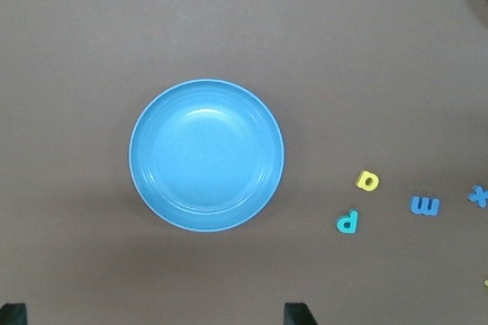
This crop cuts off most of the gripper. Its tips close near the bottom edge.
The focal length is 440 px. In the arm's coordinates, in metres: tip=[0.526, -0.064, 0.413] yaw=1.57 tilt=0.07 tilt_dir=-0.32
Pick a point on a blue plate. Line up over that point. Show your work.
Blue plate: pixel (207, 142)
Going straight down, the gripper lands at: (184, 145)
Error right in the picture ≈ 0.030 m
Error up in the picture ≈ 0.003 m
Picture right, in the arm's axes = (cos(yaw), sin(yaw)) = (cos(1.57), sin(1.57)) = (0.001, 1.000)
Picture up, in the arm's axes = (-sin(yaw), cos(yaw)) = (-1.000, 0.001)
Move = error right * picture right + error up * picture up = 0.030 * (0.001, 1.000) + 0.003 * (-1.000, 0.001) = (-0.003, 0.030) m
Goal = tip + move = (0.526, -0.064) + (-0.003, 0.030) = (0.523, -0.034) m
Length of the move = sqrt((-0.003)^2 + 0.030^2) = 0.030 m
Lined up before the move (within 0.02 m)? 0.030 >= 0.02, so no
